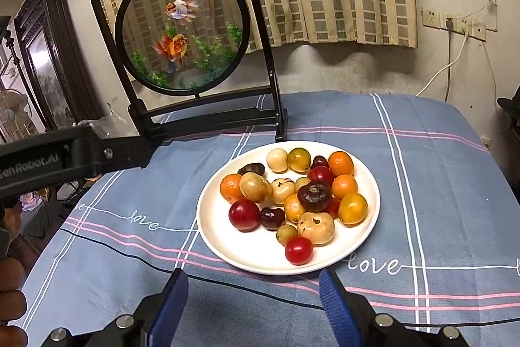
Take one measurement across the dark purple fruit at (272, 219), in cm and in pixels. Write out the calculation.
True span ~ 3.1 cm
Edges: (260, 218), (285, 220)
Apparent span = sqrt((285 - 260)**2 + (220 - 218)**2) = 25 px
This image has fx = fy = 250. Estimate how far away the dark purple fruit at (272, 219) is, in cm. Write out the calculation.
Distance from the camera = focal length * true span / apparent span = 250 * 3.1 / 25 = 31.0 cm
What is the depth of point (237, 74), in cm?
105.4
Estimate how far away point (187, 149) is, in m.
0.54
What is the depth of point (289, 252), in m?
0.27
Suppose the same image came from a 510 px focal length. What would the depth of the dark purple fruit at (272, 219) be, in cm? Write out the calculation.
Distance from the camera = focal length * true span / apparent span = 510 * 3.1 / 25 = 63.2 cm
